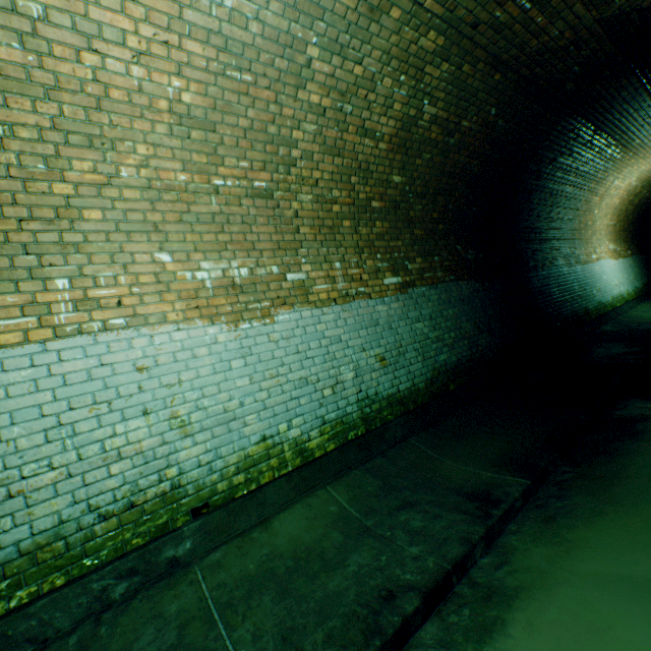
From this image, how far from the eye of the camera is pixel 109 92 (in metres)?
2.57

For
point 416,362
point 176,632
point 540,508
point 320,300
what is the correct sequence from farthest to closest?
point 416,362, point 320,300, point 540,508, point 176,632

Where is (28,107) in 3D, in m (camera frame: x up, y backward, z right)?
(1.57, -2.34, -2.14)

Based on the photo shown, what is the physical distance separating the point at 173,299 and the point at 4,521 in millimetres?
1865

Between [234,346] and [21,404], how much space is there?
1.58 m

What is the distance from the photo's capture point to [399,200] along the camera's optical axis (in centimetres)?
495

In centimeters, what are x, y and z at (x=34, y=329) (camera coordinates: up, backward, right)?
(-3, -239, -214)

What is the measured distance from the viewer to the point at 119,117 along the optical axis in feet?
8.75

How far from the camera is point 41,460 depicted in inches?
88.7

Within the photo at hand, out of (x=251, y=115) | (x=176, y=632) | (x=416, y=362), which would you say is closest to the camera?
(x=176, y=632)

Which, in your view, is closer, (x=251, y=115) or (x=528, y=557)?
(x=528, y=557)

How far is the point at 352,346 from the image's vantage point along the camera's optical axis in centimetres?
406

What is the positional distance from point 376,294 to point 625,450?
10.0 ft

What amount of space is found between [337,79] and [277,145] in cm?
97

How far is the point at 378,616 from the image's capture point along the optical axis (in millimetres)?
1887

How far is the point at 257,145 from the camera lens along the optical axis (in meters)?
3.42

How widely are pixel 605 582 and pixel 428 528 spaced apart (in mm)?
1076

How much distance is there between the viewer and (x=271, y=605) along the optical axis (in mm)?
2135

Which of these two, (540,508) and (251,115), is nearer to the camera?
(540,508)

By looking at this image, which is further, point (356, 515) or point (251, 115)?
point (251, 115)

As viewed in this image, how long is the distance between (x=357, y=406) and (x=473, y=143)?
4.79 metres

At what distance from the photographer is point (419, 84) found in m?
4.13

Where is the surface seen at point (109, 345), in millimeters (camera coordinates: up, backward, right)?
(-160, -2633, -1748)
